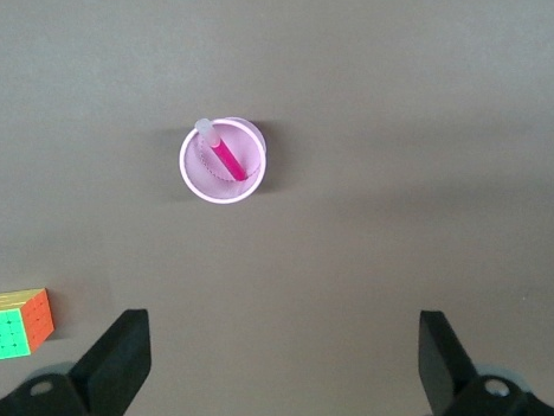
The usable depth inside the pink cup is 8.9 cm.
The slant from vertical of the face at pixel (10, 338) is 89°.
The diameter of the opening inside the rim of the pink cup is 8.4 cm.
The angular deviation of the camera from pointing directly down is 14°.
